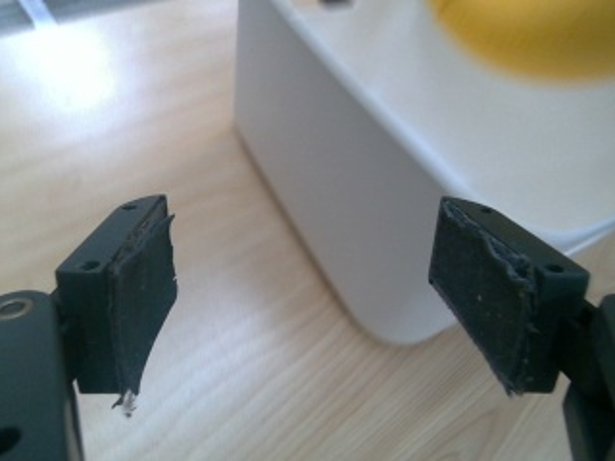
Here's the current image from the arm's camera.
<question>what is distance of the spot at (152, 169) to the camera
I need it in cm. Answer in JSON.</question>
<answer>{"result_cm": 31.6}</answer>
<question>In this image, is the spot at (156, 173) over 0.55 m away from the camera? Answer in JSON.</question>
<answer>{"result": false}</answer>
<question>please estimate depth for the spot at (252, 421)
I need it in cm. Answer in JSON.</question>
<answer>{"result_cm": 23.4}</answer>
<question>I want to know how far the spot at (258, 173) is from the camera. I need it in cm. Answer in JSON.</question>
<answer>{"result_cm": 33.8}</answer>
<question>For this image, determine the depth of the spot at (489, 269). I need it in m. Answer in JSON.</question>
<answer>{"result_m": 0.088}</answer>
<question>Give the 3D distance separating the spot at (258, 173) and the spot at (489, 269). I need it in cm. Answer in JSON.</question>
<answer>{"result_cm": 26.7}</answer>
